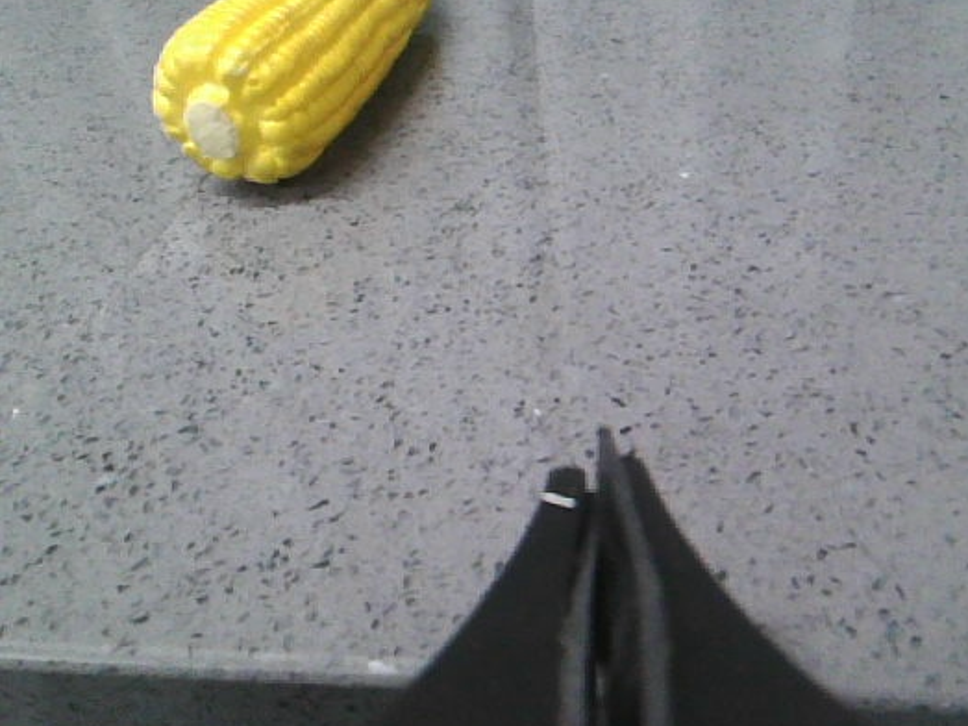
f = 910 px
### What's the spacing between the jaw tips and the corn seen at (293,50)? (Unit: centimetres) Answer in a sentence.
From the fingertips, the distance to the corn seen at (293,50) comes to 19.6 cm.

